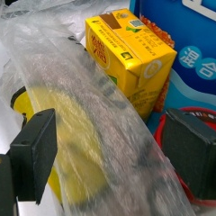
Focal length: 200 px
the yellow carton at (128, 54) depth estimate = 0.125 metres.
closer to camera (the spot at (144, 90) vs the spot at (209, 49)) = The spot at (209, 49).
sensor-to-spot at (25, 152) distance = 0.062 metres.
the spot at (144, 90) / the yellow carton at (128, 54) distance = 0.034 metres.
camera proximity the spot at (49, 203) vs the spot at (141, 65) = The spot at (141, 65).
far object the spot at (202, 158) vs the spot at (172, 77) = The spot at (172, 77).
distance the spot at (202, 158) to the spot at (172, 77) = 0.093 metres.
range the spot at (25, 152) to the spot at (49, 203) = 0.128 metres.
